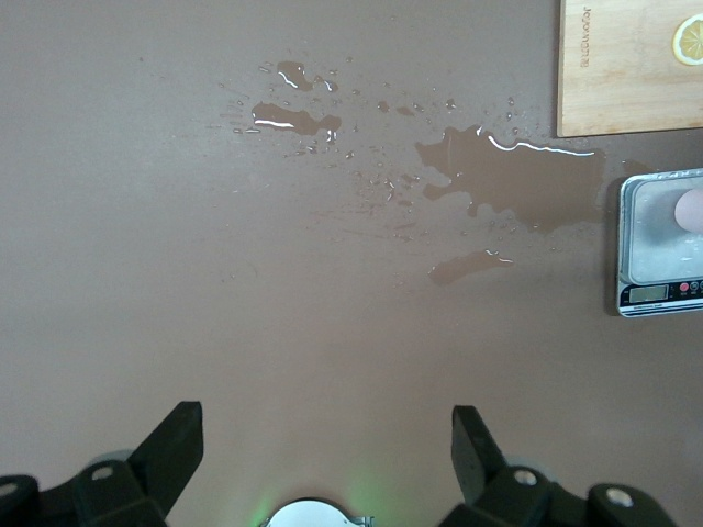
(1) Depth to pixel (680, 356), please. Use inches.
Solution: 26 in or so.
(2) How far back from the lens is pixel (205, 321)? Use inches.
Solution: Approximately 25 in.
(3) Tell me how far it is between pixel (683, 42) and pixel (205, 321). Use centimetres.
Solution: Looks like 74 cm.
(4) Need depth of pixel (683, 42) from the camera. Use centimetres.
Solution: Close to 54 cm.
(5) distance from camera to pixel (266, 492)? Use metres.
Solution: Roughly 0.70 m from the viewpoint.
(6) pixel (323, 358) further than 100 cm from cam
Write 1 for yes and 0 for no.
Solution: 0
